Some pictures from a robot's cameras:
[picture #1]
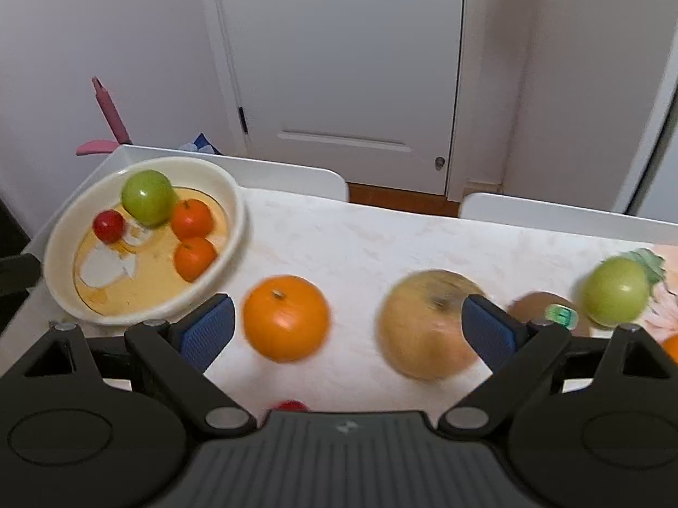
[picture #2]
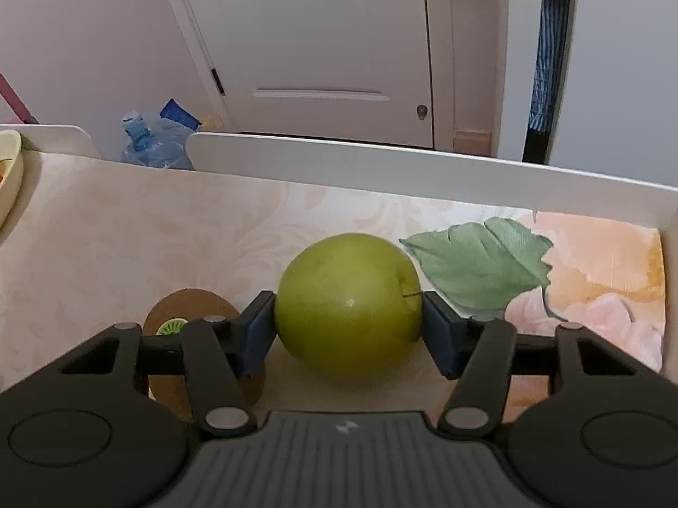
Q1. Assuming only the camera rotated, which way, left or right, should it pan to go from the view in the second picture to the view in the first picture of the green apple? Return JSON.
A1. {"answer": "right"}

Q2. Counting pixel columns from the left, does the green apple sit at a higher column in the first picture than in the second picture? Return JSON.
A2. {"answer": "no"}

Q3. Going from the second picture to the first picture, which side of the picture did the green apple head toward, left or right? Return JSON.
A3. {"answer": "left"}

